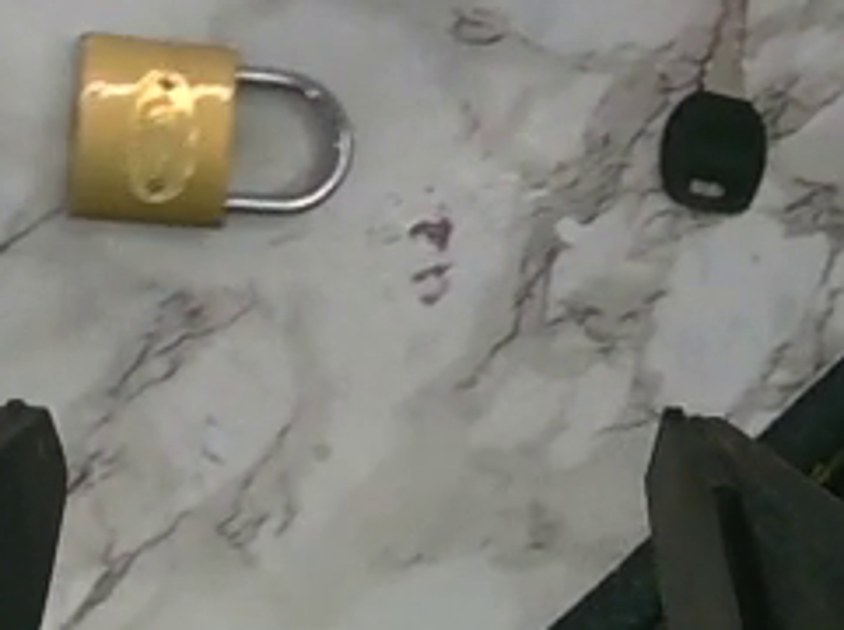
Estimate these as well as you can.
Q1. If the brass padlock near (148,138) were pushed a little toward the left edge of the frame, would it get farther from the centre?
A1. yes

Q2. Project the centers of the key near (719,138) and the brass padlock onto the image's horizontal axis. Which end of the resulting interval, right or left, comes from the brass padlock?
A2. left

